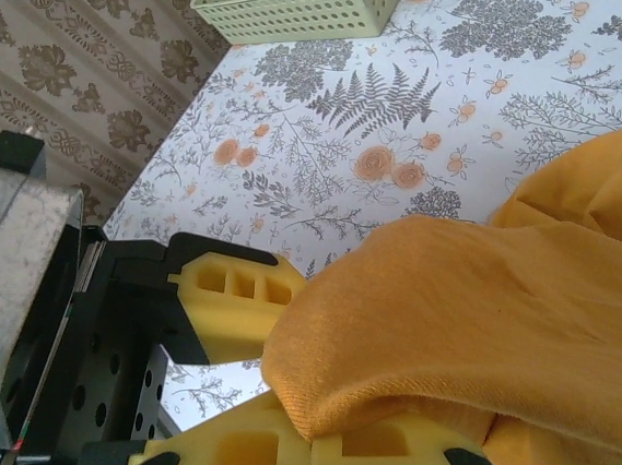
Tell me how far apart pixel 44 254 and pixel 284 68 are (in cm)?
53.7

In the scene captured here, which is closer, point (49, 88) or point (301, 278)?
point (301, 278)

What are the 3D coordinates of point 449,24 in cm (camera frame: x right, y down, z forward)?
(14.8, -22.1, 45.6)

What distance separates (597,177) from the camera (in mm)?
267

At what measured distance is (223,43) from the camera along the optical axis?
0.733 metres

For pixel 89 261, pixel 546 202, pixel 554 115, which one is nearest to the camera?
pixel 89 261

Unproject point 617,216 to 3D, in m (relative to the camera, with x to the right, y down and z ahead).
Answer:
(0.163, -0.008, 0.227)

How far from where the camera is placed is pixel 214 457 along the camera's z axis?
0.063 meters

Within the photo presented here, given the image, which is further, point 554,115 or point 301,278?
point 554,115

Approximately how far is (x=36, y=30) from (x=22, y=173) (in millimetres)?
606

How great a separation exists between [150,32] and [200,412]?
1.811 ft

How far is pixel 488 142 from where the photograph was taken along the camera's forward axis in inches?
14.74

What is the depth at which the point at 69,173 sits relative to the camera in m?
0.631

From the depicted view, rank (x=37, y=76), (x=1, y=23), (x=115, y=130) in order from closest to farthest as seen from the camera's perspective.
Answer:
(x=1, y=23) → (x=37, y=76) → (x=115, y=130)

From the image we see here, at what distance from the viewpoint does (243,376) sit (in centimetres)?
39.3

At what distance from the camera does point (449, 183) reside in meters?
0.376

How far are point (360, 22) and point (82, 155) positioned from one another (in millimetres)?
445

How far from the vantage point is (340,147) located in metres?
0.457

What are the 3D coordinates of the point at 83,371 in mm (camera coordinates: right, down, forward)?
(-64, 39, 117)

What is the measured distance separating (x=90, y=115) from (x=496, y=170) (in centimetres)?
56.5

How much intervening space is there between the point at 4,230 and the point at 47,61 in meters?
0.621

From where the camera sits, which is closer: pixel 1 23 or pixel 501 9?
pixel 501 9

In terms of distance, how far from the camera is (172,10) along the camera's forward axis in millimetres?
654
